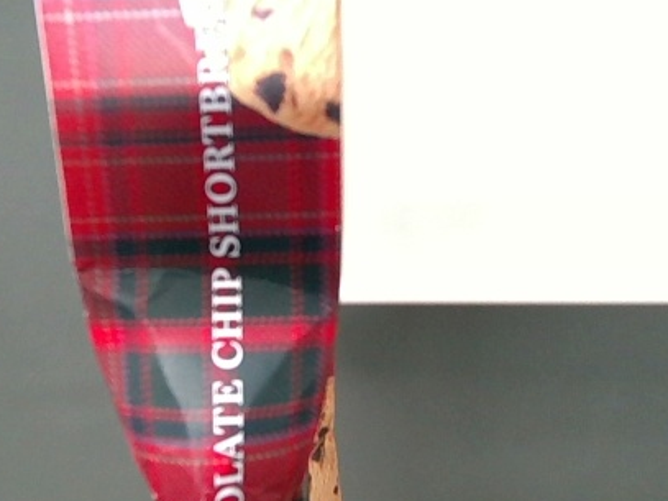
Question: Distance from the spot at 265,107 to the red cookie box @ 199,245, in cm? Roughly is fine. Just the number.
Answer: 2

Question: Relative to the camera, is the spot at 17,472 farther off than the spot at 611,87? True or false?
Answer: True.

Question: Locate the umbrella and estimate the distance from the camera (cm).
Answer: No umbrella in view.

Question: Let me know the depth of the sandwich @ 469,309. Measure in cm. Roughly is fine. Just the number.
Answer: Not in the image.

